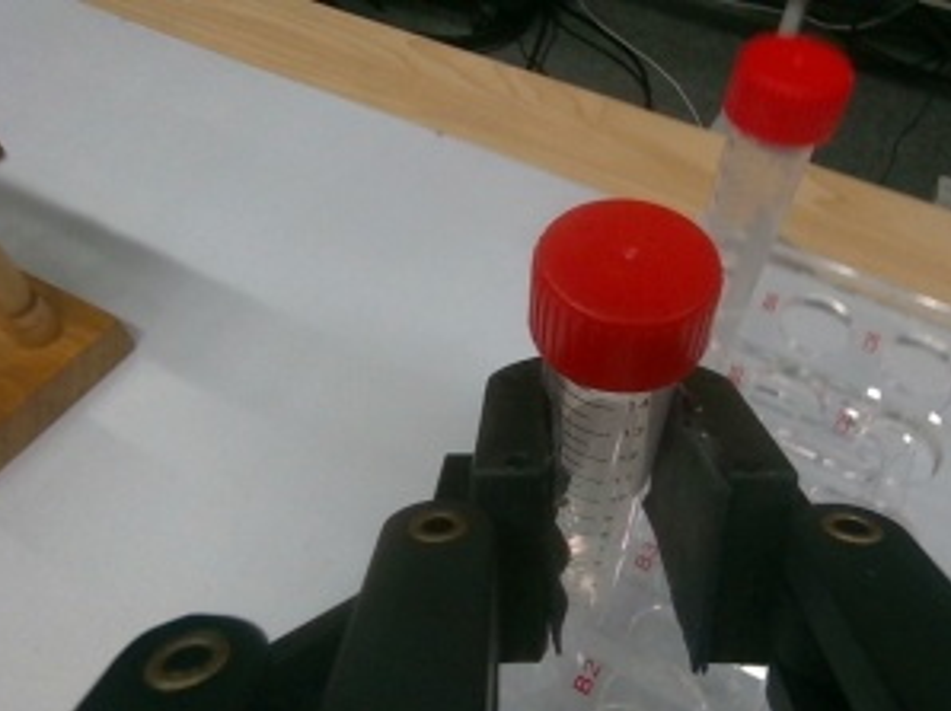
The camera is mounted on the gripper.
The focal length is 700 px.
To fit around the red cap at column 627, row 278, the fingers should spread 17 mm.
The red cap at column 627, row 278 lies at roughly 61 mm from the camera.
